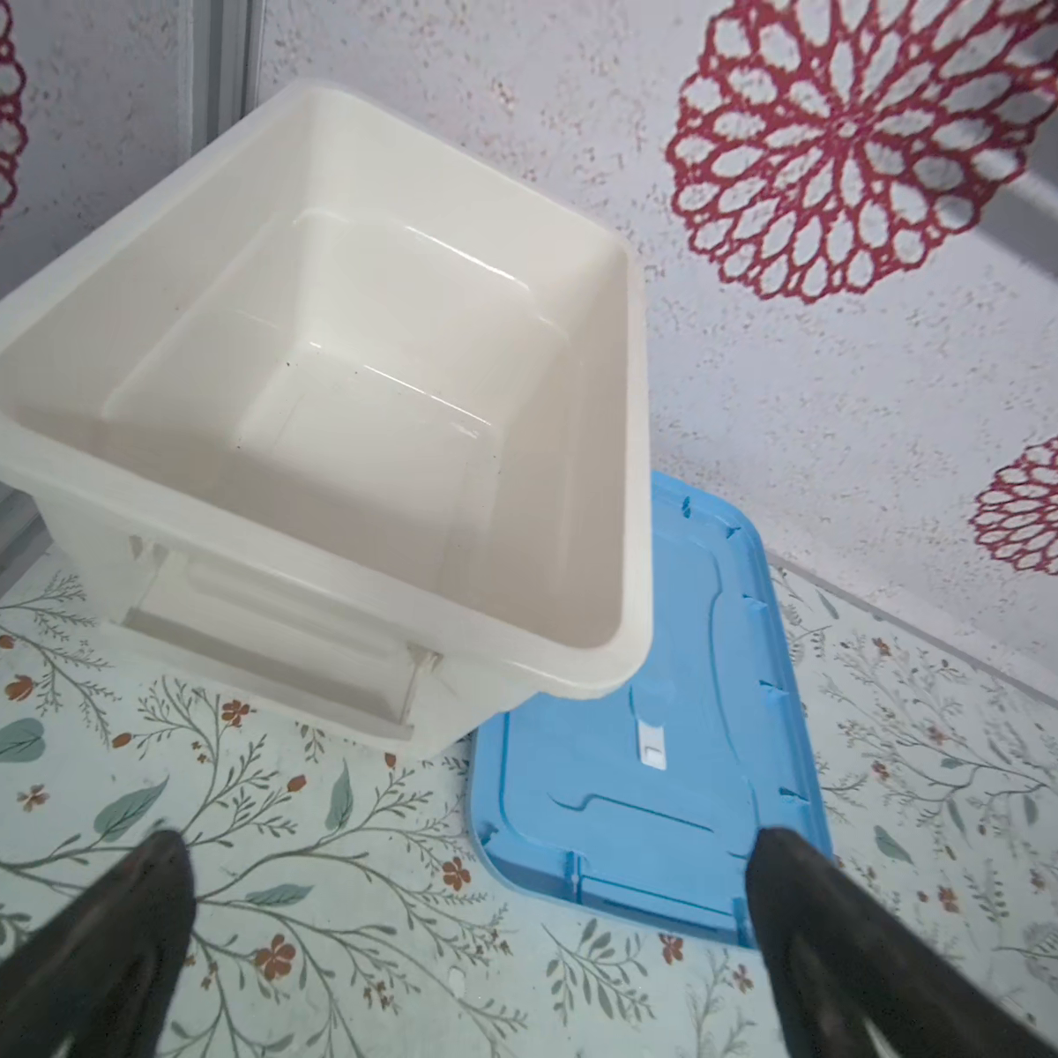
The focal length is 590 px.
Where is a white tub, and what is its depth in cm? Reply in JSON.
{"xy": [308, 398], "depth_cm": 45.9}
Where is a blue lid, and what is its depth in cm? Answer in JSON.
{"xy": [625, 791], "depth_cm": 36.6}
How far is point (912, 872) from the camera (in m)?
0.411
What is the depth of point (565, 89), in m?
0.387
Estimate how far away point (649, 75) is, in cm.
37.1
